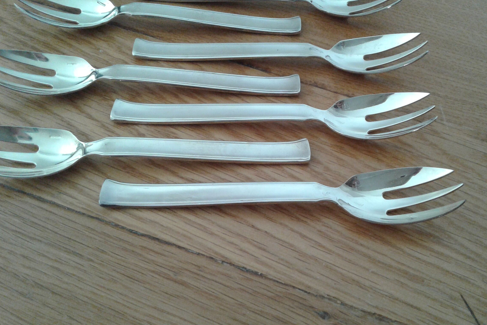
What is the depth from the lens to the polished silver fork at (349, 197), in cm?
19.9
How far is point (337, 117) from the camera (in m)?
0.212
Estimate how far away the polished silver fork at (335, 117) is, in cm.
22.2
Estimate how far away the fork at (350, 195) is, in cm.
19.9
